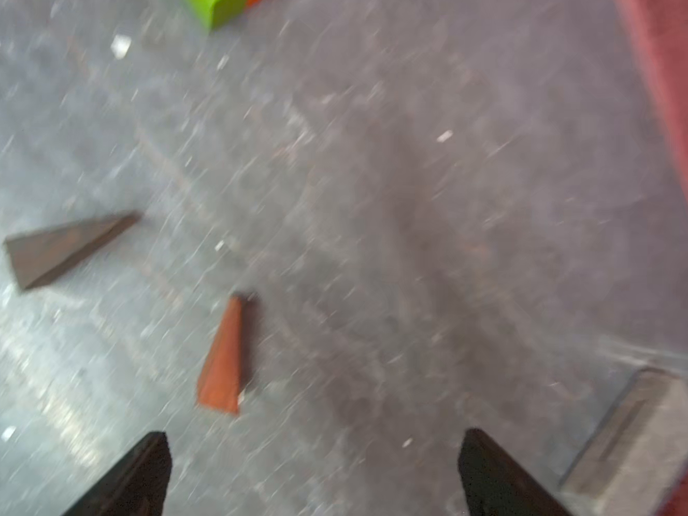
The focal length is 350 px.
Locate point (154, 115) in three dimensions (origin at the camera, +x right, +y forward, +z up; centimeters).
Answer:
(-11.9, 20.5, 8.3)

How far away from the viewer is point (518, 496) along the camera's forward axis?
0.253ft

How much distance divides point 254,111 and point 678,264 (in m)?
0.501

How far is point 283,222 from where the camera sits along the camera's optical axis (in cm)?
24.1

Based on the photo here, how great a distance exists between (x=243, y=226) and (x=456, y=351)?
201 millimetres

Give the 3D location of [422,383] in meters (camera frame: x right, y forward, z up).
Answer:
(0.062, 0.290, -0.094)

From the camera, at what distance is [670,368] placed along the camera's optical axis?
1.420ft

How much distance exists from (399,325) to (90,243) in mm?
215

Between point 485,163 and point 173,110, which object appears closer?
point 173,110

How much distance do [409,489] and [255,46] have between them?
33.1 cm

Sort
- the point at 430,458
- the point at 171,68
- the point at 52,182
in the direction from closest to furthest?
the point at 52,182, the point at 171,68, the point at 430,458

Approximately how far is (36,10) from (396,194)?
25.1 centimetres

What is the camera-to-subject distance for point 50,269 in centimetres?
15.8

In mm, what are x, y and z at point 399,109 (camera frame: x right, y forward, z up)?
(42, 282, 110)

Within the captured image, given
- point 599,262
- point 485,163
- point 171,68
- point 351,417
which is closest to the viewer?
point 171,68

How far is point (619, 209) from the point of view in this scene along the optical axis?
15.67 inches

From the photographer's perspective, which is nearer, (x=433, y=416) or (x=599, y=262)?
(x=433, y=416)

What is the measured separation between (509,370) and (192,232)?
0.957 ft

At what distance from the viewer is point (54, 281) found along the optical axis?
0.182 meters

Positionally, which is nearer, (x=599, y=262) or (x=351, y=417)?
(x=351, y=417)

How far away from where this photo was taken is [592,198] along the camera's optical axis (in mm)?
380

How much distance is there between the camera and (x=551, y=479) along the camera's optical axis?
352 millimetres

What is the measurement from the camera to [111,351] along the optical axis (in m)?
0.194
